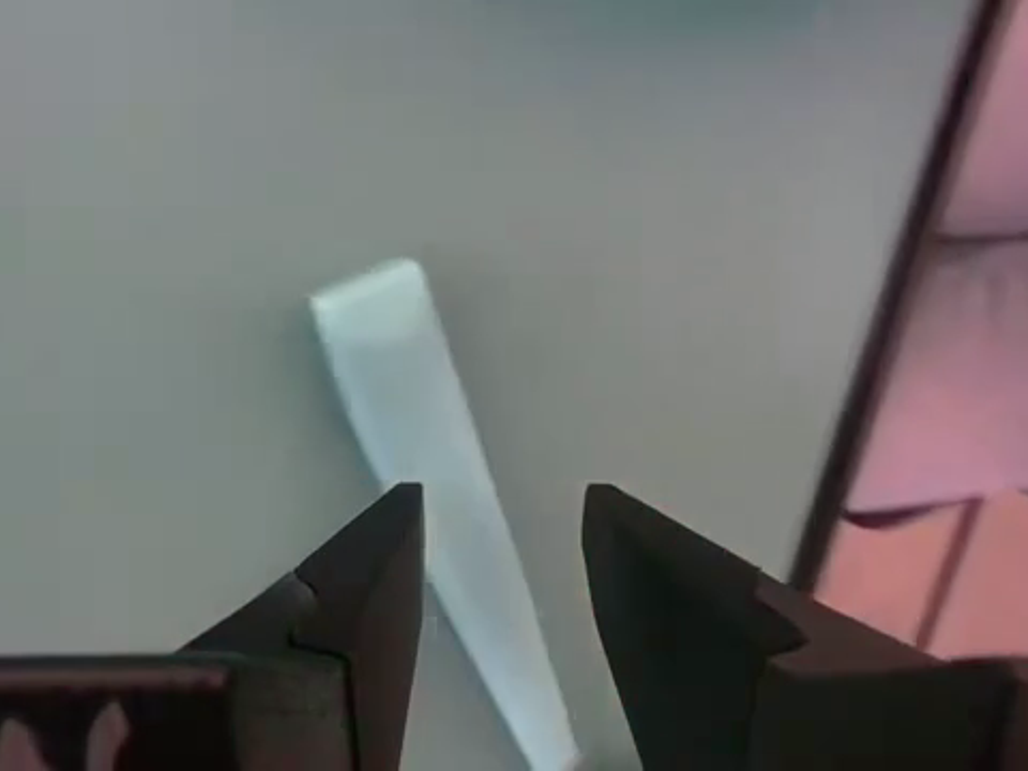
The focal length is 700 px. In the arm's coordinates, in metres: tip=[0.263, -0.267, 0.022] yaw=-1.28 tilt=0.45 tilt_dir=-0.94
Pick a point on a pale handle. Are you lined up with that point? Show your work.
Pale handle: pixel (425, 461)
Where the gripper would land: (444, 470)
Error right in the picture ≈ -0.004 m
Error up in the picture ≈ 0.002 m
Picture right, in the arm's axes = (cos(yaw), sin(yaw)) = (cos(-1.28), sin(-1.28)) = (0.287, -0.958)
Picture up, in the arm's axes = (-sin(yaw), cos(yaw)) = (0.958, 0.287)
Move = error right · picture right + error up · picture up = -0.004 · (0.287, -0.958) + 0.002 · (0.958, 0.287) = (0.001, 0.004) m
Target = tip + move = (0.263, -0.267) + (0.001, 0.004) = (0.264, -0.263) m
Distance to move = √(0.001² + 0.004²) = 0.004 m
Lined up (within 0.02 m)? 0.004 < 0.02, so yes
